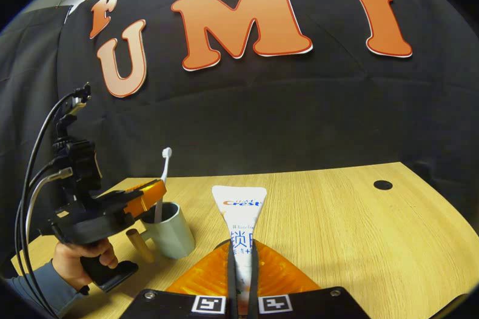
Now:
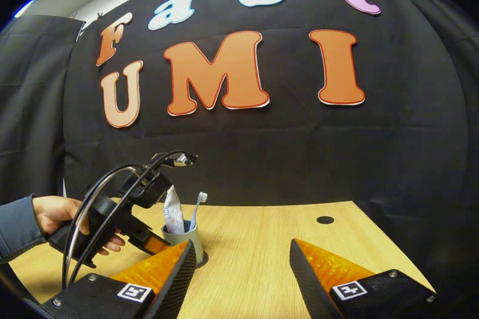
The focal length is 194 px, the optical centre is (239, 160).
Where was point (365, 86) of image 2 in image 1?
[410, 40]
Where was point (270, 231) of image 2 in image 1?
[328, 202]
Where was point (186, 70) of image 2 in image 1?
[202, 19]
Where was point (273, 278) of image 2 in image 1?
[353, 263]
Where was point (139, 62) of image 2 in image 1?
[141, 21]
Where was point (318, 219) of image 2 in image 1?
[374, 184]
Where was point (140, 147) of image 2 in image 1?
[152, 114]
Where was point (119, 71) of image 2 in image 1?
[117, 36]
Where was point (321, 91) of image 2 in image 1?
[368, 40]
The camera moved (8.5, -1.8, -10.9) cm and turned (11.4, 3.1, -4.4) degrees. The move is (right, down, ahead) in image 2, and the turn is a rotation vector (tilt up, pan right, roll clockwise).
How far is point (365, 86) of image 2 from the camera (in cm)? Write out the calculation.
Match in image 1: (410, 40)
Lens distortion: too large to triangulate
Depth by eye ≈ 45.1 cm
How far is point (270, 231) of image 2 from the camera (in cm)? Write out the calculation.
Match in image 1: (328, 202)
Lens distortion: too large to triangulate
Depth by eye ≈ 48.1 cm
